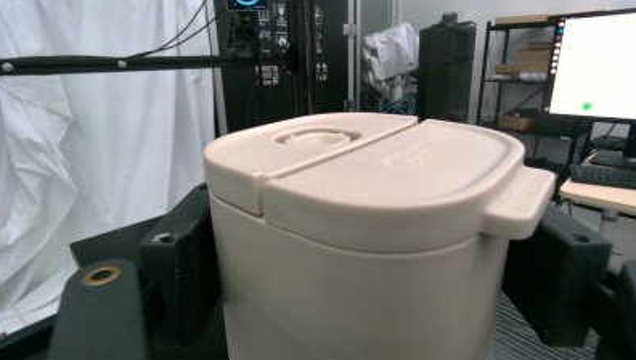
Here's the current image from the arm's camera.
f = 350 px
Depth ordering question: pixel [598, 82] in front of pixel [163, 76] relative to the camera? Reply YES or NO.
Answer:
YES.
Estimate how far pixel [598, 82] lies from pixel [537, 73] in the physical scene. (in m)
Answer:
About 1.46 m.
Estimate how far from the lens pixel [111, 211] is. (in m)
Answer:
About 1.64 m.
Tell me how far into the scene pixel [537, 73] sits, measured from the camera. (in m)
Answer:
About 2.42 m.
